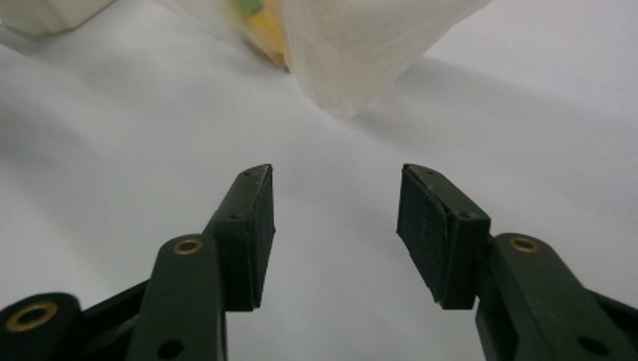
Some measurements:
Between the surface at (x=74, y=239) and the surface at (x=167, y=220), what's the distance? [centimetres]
Roughly 6.3 centimeters
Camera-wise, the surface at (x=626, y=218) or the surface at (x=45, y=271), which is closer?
The surface at (x=626, y=218)
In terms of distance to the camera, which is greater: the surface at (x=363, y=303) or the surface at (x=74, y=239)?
The surface at (x=74, y=239)
